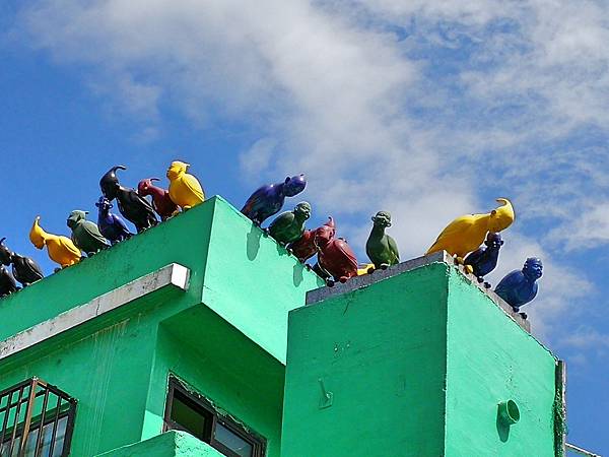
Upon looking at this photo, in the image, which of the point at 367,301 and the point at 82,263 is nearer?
the point at 367,301

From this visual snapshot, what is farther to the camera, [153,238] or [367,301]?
[153,238]

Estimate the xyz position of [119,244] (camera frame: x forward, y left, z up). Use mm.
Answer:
(16703, 1952, -166)

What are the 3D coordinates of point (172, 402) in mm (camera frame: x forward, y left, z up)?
(15375, 1285, -1689)

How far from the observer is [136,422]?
14859mm

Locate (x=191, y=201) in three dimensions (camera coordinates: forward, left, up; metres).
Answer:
(16.67, 1.19, 0.28)

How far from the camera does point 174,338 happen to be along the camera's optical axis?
1571 cm

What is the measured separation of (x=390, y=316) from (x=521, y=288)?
1633 millimetres

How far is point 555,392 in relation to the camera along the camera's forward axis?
562 inches

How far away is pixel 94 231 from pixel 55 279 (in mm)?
686

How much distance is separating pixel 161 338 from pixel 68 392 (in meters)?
1.16

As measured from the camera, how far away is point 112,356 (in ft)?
51.5

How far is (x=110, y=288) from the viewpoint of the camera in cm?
1636

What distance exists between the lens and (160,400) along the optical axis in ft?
49.7

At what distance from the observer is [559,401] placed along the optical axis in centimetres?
1423

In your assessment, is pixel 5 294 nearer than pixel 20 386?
No

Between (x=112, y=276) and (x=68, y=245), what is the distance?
55.5 inches

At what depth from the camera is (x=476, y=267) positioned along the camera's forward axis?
14594 millimetres

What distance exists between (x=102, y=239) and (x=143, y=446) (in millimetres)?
4664

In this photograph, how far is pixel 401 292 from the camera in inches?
535

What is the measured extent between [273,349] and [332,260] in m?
1.29
